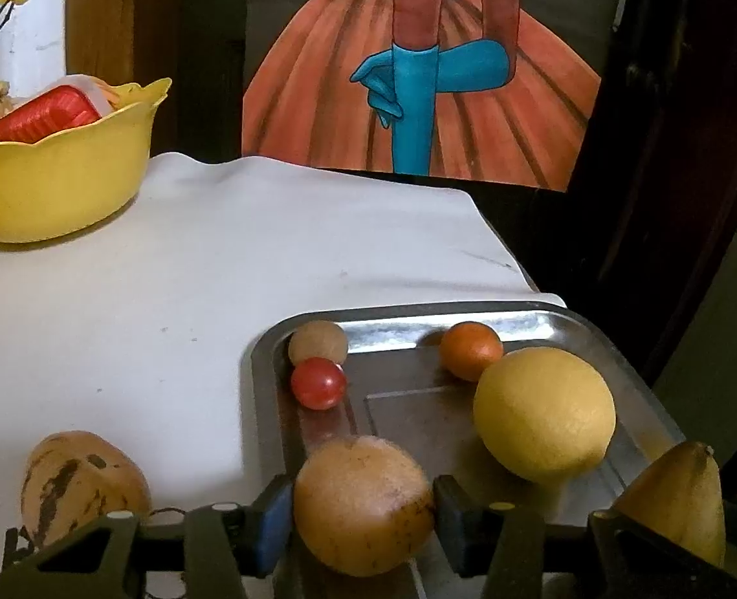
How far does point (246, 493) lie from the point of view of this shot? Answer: 0.178 meters, roughly.
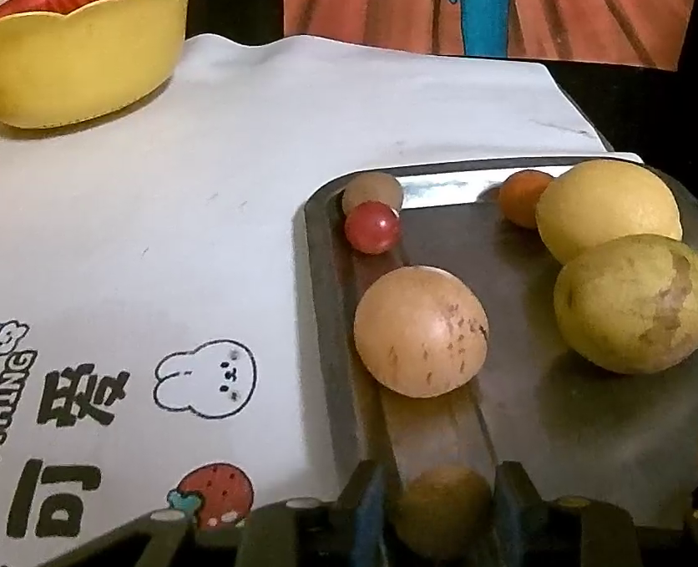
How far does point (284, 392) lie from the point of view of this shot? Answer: 0.222 meters, roughly.
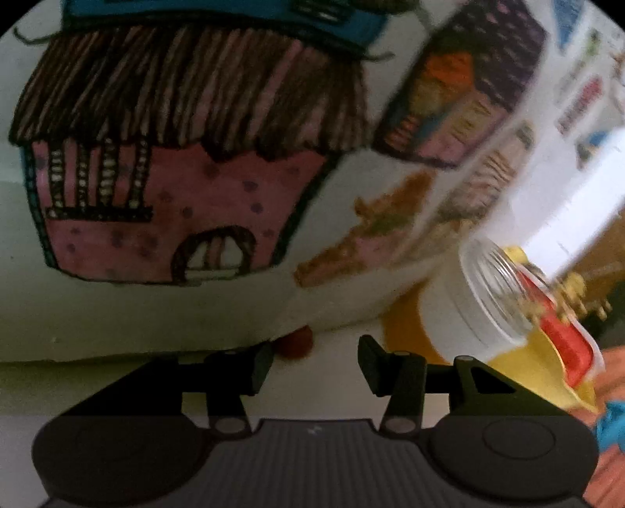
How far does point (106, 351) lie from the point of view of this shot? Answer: 0.087 meters, roughly.
